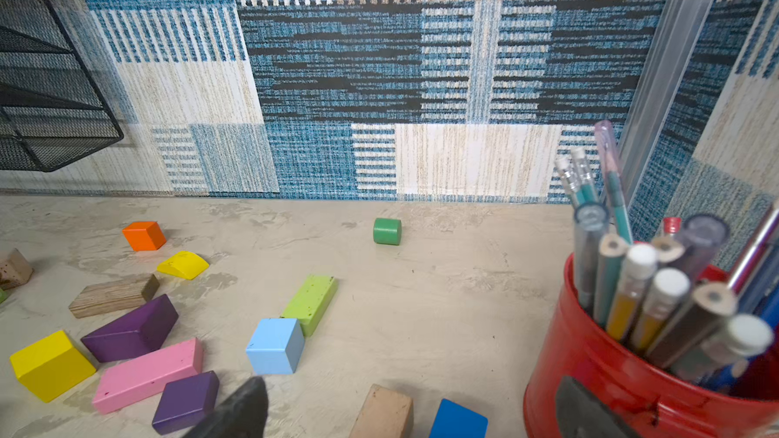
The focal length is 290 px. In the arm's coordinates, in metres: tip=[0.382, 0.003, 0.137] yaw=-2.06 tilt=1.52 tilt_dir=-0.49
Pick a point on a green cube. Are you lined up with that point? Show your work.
Green cube: pixel (305, 308)
Going straight down, the gripper lands: below the picture
Error right in the picture ≈ -0.102 m
Error up in the picture ≈ 0.144 m
Picture right, in the arm's axes = (cos(yaw), sin(yaw)) = (cos(-2.06), sin(-2.06)) = (-0.470, -0.883)
Picture up, in the arm's axes = (-sin(yaw), cos(yaw)) = (0.883, -0.470)
Move = error right · picture right + error up · picture up = -0.102 · (-0.470, -0.883) + 0.144 · (0.883, -0.470) = (0.175, 0.022) m
Goal = tip + move = (0.382, 0.003) + (0.175, 0.022) = (0.557, 0.025) m
Distance to move = √(0.175² + 0.022²) = 0.176 m
Lined up (within 0.02 m)? 0.176 ≥ 0.02, so no
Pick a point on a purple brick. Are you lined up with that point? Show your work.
Purple brick: pixel (128, 337)
Going straight down, the gripper lands: below the picture
Error right in the picture ≈ -0.231 m
Error up in the picture ≈ 0.107 m
Picture right, in the arm's axes = (cos(yaw), sin(yaw)) = (cos(-2.06), sin(-2.06)) = (-0.470, -0.883)
Picture up, in the arm's axes = (-sin(yaw), cos(yaw)) = (0.883, -0.470)
Move = error right · picture right + error up · picture up = -0.231 · (-0.470, -0.883) + 0.107 · (0.883, -0.470) = (0.203, 0.154) m
Goal = tip + move = (0.382, 0.003) + (0.203, 0.154) = (0.585, 0.157) m
Distance to move = √(0.203² + 0.154²) = 0.255 m
Lined up (within 0.02 m)? 0.255 ≥ 0.02, so no
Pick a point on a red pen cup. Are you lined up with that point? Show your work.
Red pen cup: pixel (697, 424)
Going straight down, the gripper lands: below the picture
Error right in the picture ≈ 0.103 m
Error up in the picture ≈ 0.003 m
Picture right, in the arm's axes = (cos(yaw), sin(yaw)) = (cos(-2.06), sin(-2.06)) = (-0.470, -0.883)
Picture up, in the arm's axes = (-sin(yaw), cos(yaw)) = (0.883, -0.470)
Move = error right · picture right + error up · picture up = 0.103 · (-0.470, -0.883) + 0.003 · (0.883, -0.470) = (-0.046, -0.092) m
Goal = tip + move = (0.382, 0.003) + (-0.046, -0.092) = (0.336, -0.089) m
Distance to move = √((-0.046)² + (-0.092)²) = 0.103 m
Lined up (within 0.02 m)? 0.103 ≥ 0.02, so no
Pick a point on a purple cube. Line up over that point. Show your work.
Purple cube: pixel (189, 395)
Going straight down, the gripper lands: below the picture
Error right in the picture ≈ -0.160 m
Error up in the picture ≈ 0.069 m
Picture right, in the arm's axes = (cos(yaw), sin(yaw)) = (cos(-2.06), sin(-2.06)) = (-0.470, -0.883)
Picture up, in the arm's axes = (-sin(yaw), cos(yaw)) = (0.883, -0.470)
Move = error right · picture right + error up · picture up = -0.160 · (-0.470, -0.883) + 0.069 · (0.883, -0.470) = (0.136, 0.109) m
Goal = tip + move = (0.382, 0.003) + (0.136, 0.109) = (0.518, 0.112) m
Distance to move = √(0.136² + 0.109²) = 0.174 m
Lined up already (within 0.02 m)? 0.174 ≥ 0.02, so no
